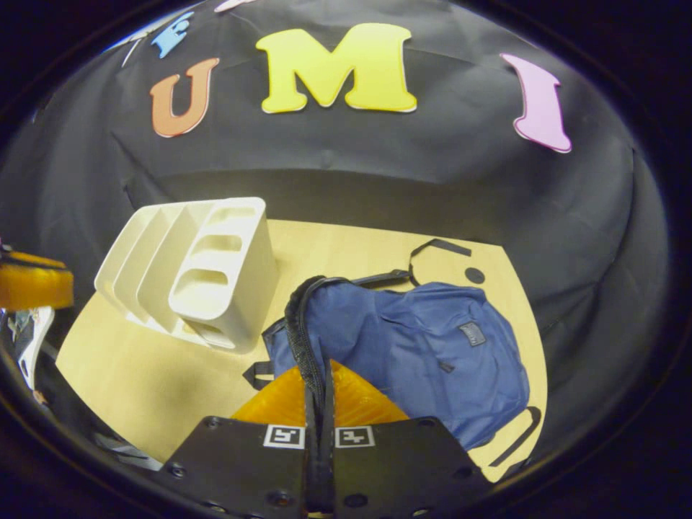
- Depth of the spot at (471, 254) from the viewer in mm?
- 584 millimeters
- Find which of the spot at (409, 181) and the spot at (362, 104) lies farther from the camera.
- the spot at (409, 181)
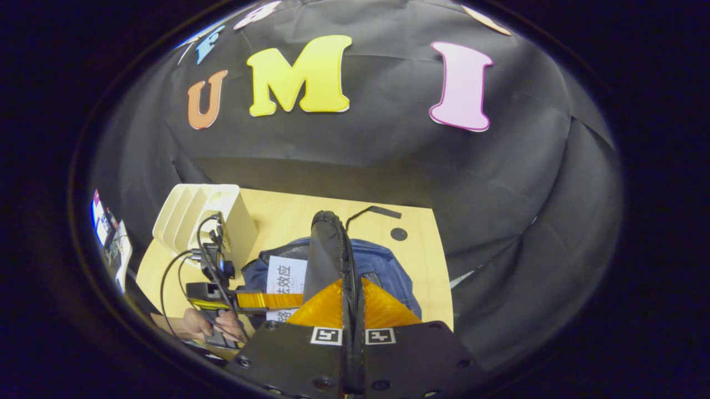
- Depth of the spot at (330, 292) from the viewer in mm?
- 116 millimeters
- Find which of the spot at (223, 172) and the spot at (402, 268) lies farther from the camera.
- the spot at (223, 172)
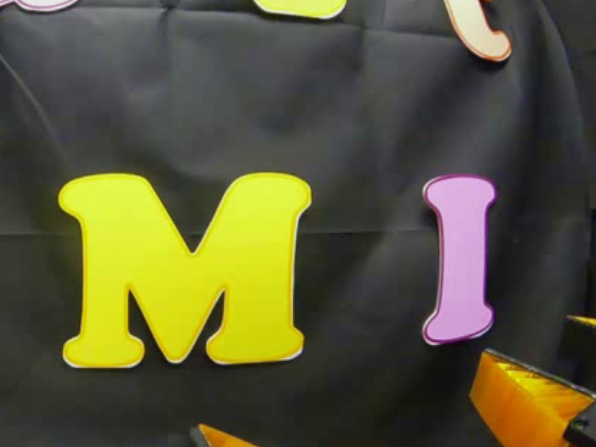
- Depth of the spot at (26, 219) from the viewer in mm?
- 537 millimeters
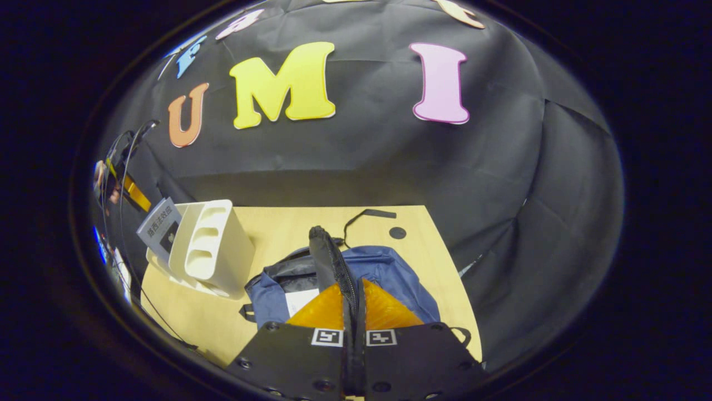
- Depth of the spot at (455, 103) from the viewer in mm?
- 361 millimeters
